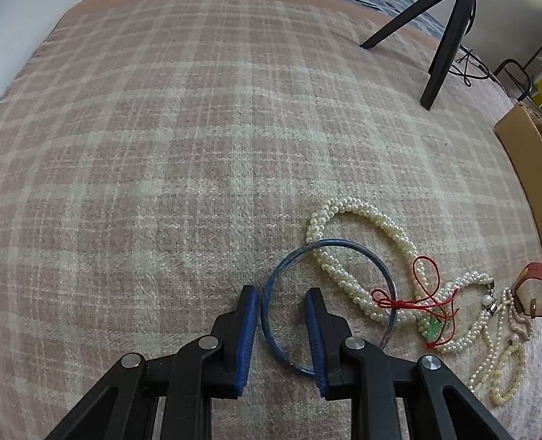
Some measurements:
How far is the surface at (198, 118) from me, looking through this camera, in inches?
Answer:
5.9 in.
How far is the surface at (215, 99) from me, looking through this camera, in inches?
Answer:
6.3 in.
How far is the surface at (171, 119) from me, looking through this camera, in inches?
Answer:
5.8 in.
How far is the surface at (345, 242) from me, looking through this camera, in inches?
Answer:
5.2 in.
How far is the surface at (348, 317) from me, looking through this camera, in inches?
Answer:
4.7 in.
How far is the surface at (328, 374) from me, looking through this camera, in inches?
Answer:
2.5 in.
Does the surface at (168, 32) lie beyond 3 in of the camera? Reply YES or NO.
Answer:
YES.
Determine the distance from the surface at (345, 242) to the surface at (198, 118). [inches]
Answer:
4.6 in.
